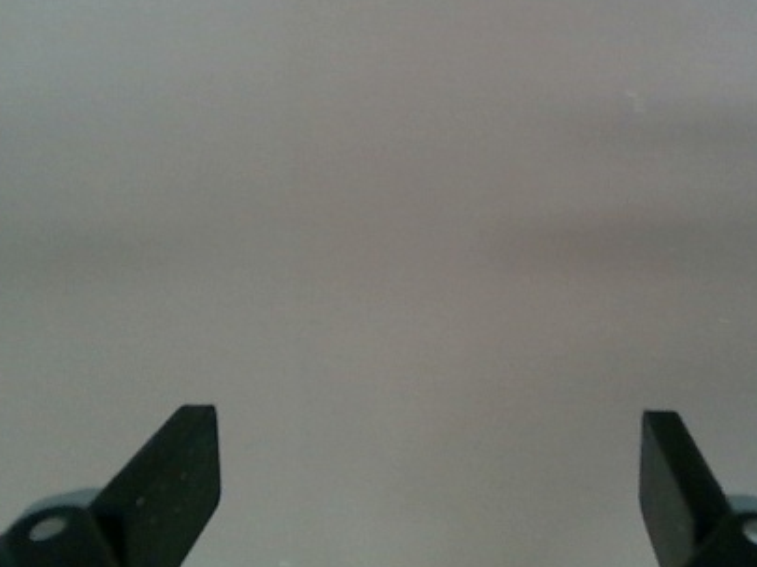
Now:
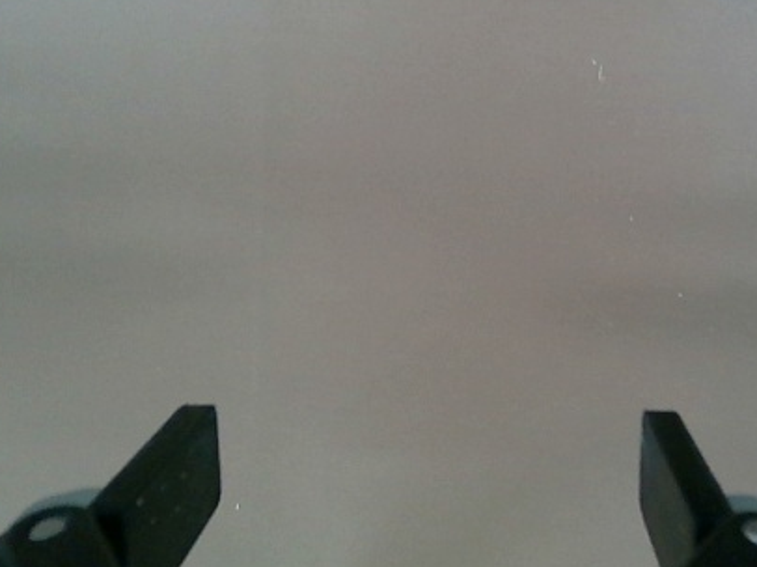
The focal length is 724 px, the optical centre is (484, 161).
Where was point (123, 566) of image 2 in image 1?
on the gripper
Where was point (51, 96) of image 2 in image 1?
[58, 166]
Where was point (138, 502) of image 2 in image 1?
on the gripper
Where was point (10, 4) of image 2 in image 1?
[6, 71]
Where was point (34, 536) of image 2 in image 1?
on the gripper
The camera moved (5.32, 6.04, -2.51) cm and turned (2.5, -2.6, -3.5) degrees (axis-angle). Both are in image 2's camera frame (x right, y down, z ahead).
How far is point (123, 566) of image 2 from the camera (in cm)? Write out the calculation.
Same point in image 1: it moves with the camera, so can't triangulate
Depth ≈ 11.4 cm
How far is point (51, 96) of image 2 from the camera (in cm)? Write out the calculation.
Same point in image 1: (58, 166)
Lens distortion: small
Without the rotation = (58, 166) rotated by (-2.5, 2.6, 3.5) degrees = (100, 173)
Shift in y = 173 − 96 = 77 px
Pixels from centre = 173 − 161 = 12 px
Depth = (focal length × move down − pixels from centre × move ahead) / shift = (724 × 6.04 − 12 × (-2.51)) / 77 = (4372.96 − (-30.12)) / 77 = 4403.08 / 77 = 57.2 cm
